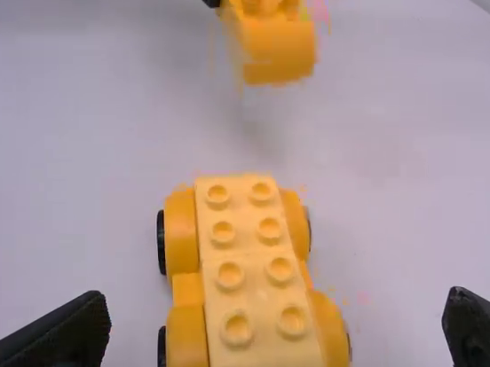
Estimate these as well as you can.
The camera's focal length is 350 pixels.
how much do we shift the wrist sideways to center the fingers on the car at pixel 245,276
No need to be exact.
1 centimeter to the left
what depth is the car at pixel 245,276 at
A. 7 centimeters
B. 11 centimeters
B
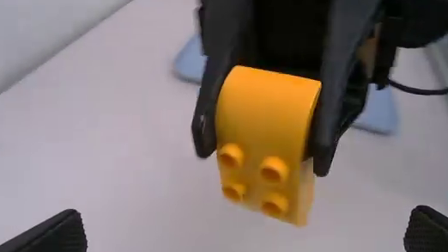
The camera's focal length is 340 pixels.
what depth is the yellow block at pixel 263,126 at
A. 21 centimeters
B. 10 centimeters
B
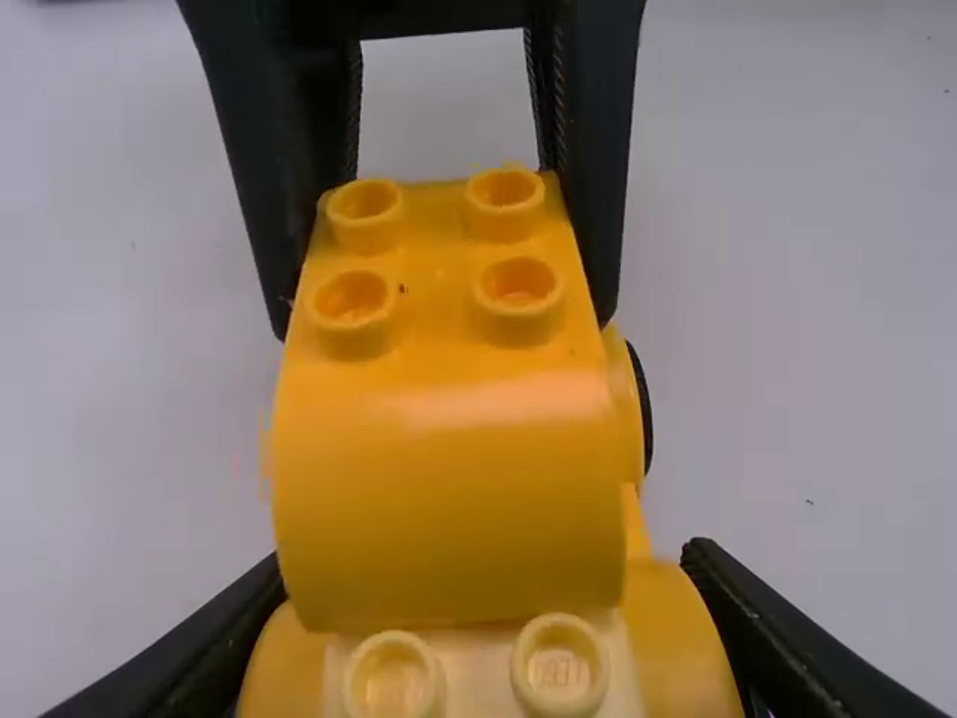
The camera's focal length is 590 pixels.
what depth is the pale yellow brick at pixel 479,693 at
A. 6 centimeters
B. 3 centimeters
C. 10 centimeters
A
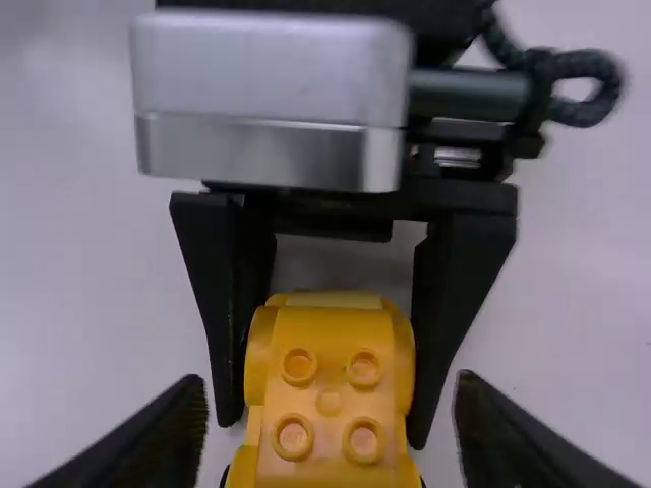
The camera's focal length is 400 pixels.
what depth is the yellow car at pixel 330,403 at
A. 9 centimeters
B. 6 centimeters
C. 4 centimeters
A
